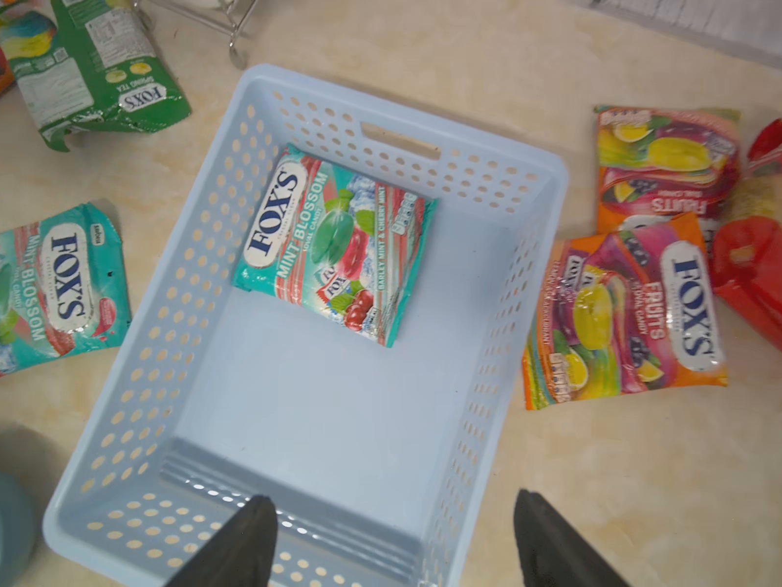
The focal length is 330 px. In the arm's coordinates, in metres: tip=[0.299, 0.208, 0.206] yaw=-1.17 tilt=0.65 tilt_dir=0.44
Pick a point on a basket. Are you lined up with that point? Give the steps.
Basket: at (289, 406)
Spot straight below the gripper: (406, 419)
Offset right in the picture ~ -0.102 m
Offset up in the picture ~ 0.010 m
Picture right, in the arm's axes = (cos(yaw), sin(yaw)) = (cos(-1.17), sin(-1.17)) = (0.390, -0.921)
Picture up, in the arm's axes = (-sin(yaw), cos(yaw)) = (0.921, 0.390)
Move = offset right * picture right + offset up * picture up = -0.102 * (0.390, -0.921) + 0.010 * (0.921, 0.390) = (-0.031, 0.098) m
Goal = tip + move = (0.299, 0.208) + (-0.031, 0.098) = (0.268, 0.306) m
Distance to move = sqrt((-0.031)**2 + 0.098**2) = 0.103 m
Lined up (within 0.02 m)? 0.103 >= 0.02, so no
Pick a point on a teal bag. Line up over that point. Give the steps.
Teal bag: at (335, 244)
Spot straight below the gripper: (406, 419)
Offset right in the picture ~ -0.062 m
Offset up in the picture ~ 0.139 m
Picture right, in the arm's axes = (cos(yaw), sin(yaw)) = (cos(-1.17), sin(-1.17)) = (0.390, -0.921)
Picture up, in the arm's axes = (-sin(yaw), cos(yaw)) = (0.921, 0.390)
Move = offset right * picture right + offset up * picture up = -0.062 * (0.390, -0.921) + 0.139 * (0.921, 0.390) = (0.104, 0.111) m
Goal = tip + move = (0.299, 0.208) + (0.104, 0.111) = (0.403, 0.319) m
Distance to move = sqrt(0.104**2 + 0.111**2) = 0.152 m
Lined up to begin with (within 0.02 m)? 0.152 >= 0.02, so no
